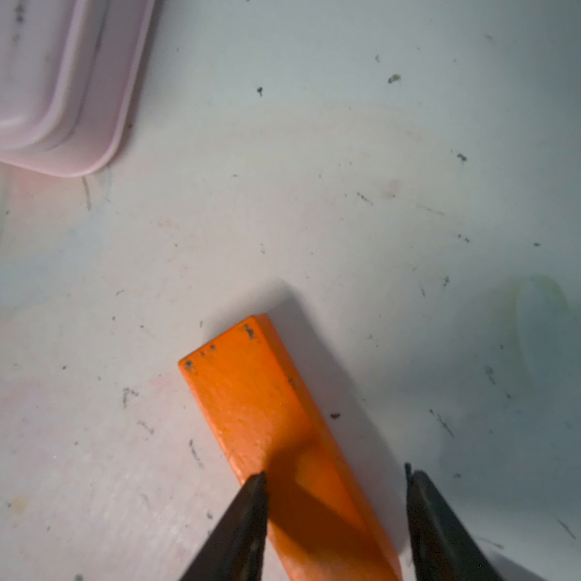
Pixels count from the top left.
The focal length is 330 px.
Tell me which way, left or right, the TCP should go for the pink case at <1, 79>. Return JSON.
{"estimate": "left"}

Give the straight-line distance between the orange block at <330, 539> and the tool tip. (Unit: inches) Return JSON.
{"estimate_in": 0.5}

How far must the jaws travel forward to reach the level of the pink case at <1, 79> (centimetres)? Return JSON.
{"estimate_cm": 4.4}

